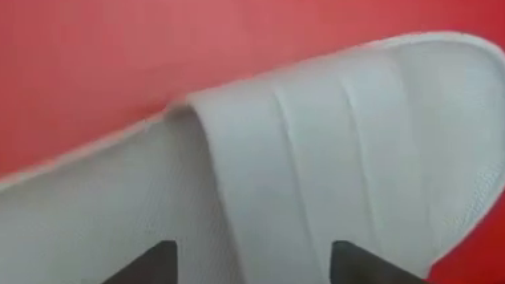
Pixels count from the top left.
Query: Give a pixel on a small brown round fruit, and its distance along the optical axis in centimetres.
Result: Small brown round fruit not found
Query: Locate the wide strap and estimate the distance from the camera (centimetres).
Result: column 316, row 159, 14.4 cm
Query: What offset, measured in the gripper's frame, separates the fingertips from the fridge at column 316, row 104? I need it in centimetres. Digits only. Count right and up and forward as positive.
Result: Not in view
